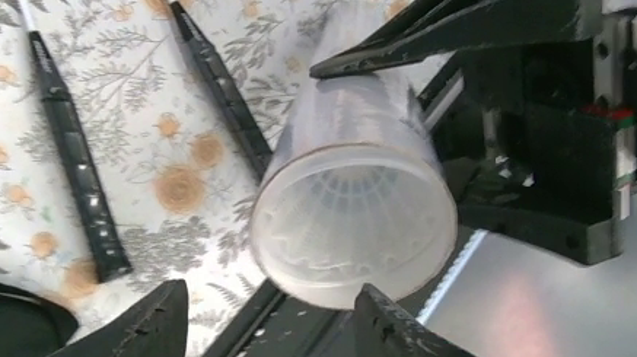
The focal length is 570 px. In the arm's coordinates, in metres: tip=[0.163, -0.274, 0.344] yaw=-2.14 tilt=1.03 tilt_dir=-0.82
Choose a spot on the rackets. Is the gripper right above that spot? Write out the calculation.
Rackets: at (75, 158)
Where the gripper would land: (111, 288)
Error right in the picture ≈ -0.035 m
Error up in the picture ≈ 0.097 m
Picture right, in the arm's axes = (cos(yaw), sin(yaw)) = (cos(-2.14), sin(-2.14)) = (-0.539, -0.842)
Picture up, in the arm's axes = (-sin(yaw), cos(yaw)) = (0.842, -0.539)
Move = error right × picture right + error up × picture up = -0.035 × (-0.539, -0.842) + 0.097 × (0.842, -0.539) = (0.101, -0.023) m
Target = tip + move = (0.163, -0.274) + (0.101, -0.023) = (0.264, -0.297) m
Length of the move = √(0.101² + (-0.023)²) = 0.104 m
Lined up (within 0.02 m)? 0.104 ≥ 0.02, so no
